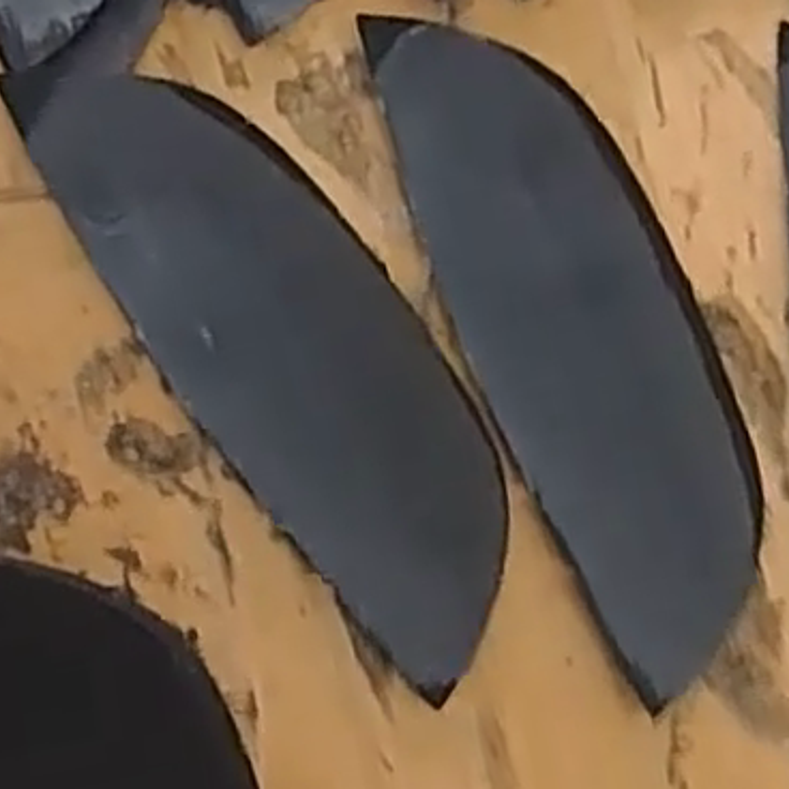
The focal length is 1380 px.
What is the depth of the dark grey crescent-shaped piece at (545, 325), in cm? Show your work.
Edge pixels: (408, 26), (694, 676)
Actual size ≈ 14.3 cm
Size in the image = √((694 − 408)² + (676 − 26)²) = 710 px
Depth = focal length × actual size / size in the image = 1380 × 14.3 / 710 = 27.8 cm
